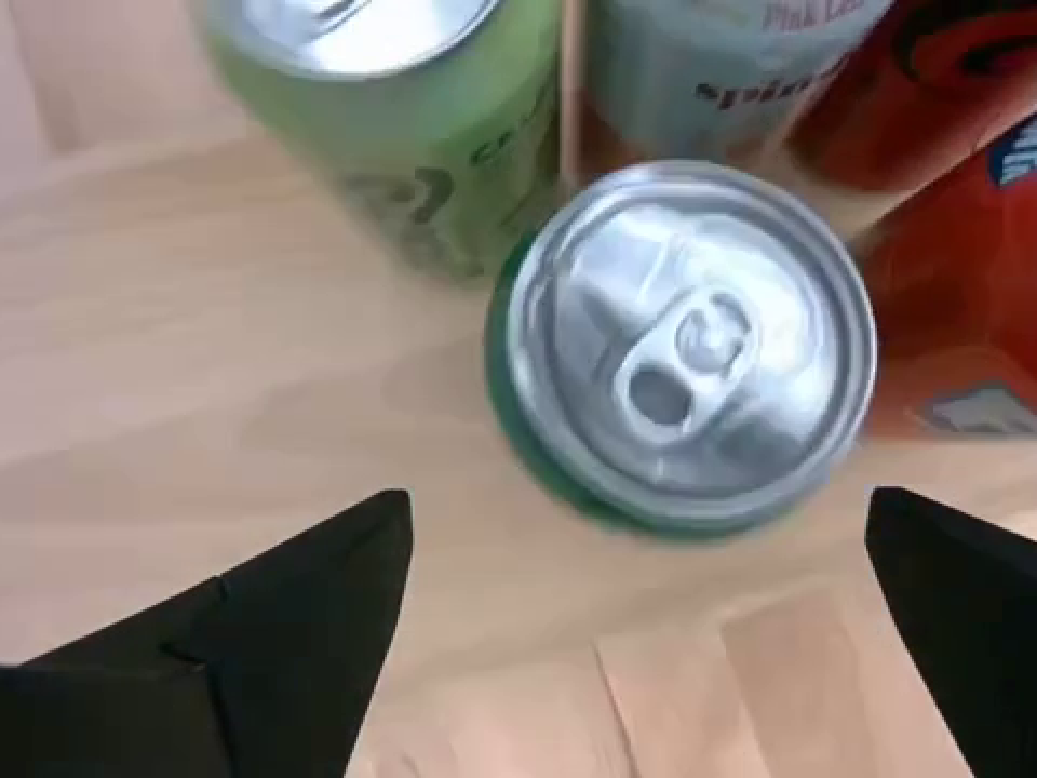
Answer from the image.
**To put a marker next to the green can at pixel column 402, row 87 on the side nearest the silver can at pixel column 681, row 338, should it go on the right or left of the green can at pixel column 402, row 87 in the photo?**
right

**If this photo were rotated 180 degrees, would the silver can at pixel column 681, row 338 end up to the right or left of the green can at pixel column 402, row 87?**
left

